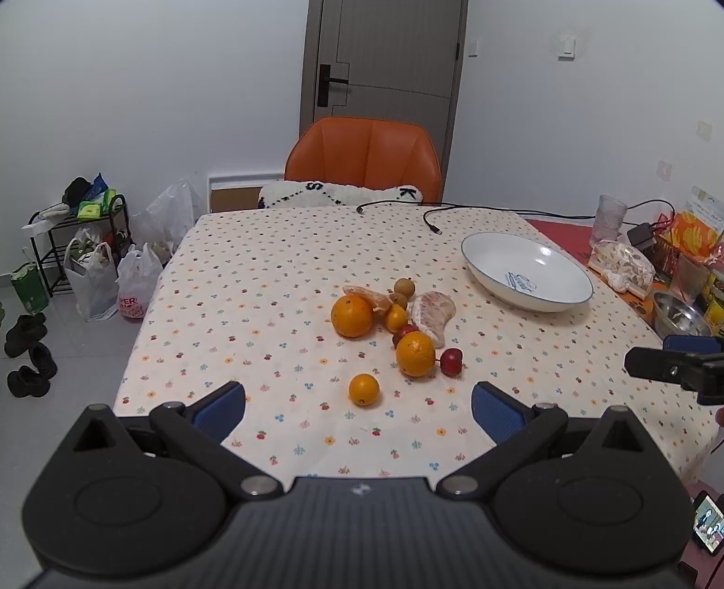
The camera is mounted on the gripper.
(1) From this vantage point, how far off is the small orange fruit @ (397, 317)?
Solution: Relative to the camera, the small orange fruit @ (397, 317) sits at a depth of 345 millimetres.
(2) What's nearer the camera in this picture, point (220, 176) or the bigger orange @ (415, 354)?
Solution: Depth-wise, of point (220, 176) and the bigger orange @ (415, 354), the nearer is the bigger orange @ (415, 354).
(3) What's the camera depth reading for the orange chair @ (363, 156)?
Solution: The distance from the camera to the orange chair @ (363, 156) is 1025 millimetres.
